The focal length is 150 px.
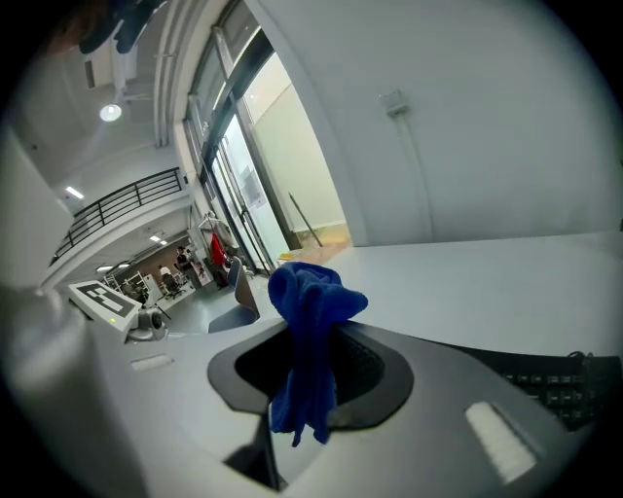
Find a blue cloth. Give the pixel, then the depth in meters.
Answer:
(304, 320), 0.093 meters

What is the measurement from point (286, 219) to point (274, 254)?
72.8cm

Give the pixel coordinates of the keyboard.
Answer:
(564,384)

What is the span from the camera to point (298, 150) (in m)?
1.077

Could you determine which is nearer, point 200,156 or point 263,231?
point 263,231

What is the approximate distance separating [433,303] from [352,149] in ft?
2.026

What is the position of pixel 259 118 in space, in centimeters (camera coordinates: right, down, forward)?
(-54.7, -127.7, 114.9)

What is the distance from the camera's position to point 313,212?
1.308 meters

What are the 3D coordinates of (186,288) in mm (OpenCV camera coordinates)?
(-4216, 1429, 3852)

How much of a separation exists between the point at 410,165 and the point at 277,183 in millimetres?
1237

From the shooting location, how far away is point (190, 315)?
7.469ft

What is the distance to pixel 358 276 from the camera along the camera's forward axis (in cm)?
41.4

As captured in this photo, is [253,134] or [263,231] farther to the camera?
[263,231]

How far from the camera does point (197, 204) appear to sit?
2939 millimetres

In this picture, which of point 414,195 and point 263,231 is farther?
point 263,231

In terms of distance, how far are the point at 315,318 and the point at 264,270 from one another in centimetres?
279.9

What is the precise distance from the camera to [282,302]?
99mm

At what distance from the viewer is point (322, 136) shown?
1.913 feet

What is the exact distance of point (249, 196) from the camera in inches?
71.91
